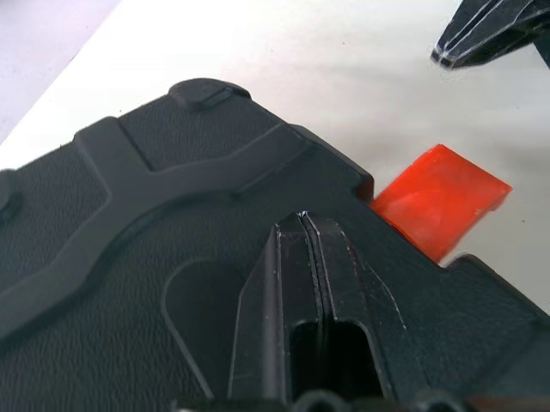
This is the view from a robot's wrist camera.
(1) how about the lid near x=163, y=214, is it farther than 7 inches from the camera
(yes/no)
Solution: no
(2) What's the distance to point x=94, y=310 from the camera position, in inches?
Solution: 3.5 inches
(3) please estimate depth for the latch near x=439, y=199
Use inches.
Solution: 4.4 inches
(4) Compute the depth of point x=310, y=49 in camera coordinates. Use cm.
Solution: 26.4 centimetres
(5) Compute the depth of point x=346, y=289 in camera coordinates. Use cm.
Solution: 6.4 centimetres
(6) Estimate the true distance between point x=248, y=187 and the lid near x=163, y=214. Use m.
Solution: 0.030 metres
